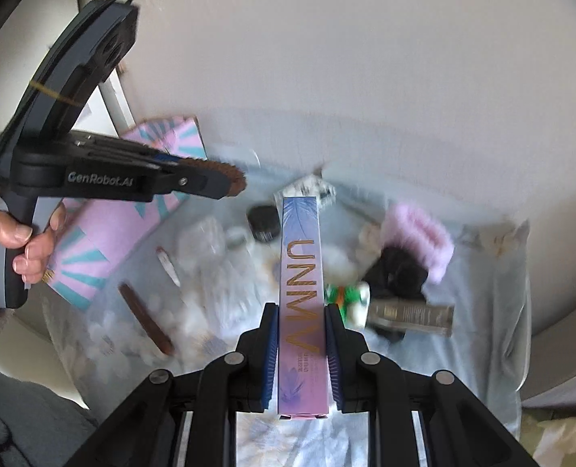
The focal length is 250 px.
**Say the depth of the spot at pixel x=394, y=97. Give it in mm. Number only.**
228

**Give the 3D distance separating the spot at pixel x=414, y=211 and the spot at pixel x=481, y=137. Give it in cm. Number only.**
12.7

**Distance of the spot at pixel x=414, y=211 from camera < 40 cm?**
Yes

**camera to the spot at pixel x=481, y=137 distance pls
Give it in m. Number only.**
0.200

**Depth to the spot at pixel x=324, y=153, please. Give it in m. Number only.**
0.319

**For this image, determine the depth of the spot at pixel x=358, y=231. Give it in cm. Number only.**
27.6

